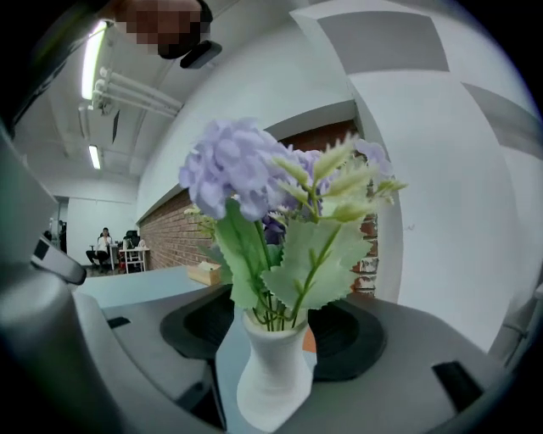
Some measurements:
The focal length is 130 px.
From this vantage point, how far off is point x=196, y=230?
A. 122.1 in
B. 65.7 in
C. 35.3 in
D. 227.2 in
C
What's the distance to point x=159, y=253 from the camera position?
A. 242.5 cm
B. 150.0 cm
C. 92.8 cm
B
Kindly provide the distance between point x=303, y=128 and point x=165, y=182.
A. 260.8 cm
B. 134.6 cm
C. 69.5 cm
B
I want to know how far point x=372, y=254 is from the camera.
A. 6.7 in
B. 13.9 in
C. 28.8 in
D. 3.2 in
B
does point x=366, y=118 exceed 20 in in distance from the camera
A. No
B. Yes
A
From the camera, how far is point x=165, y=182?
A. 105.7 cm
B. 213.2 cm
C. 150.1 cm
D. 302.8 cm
A
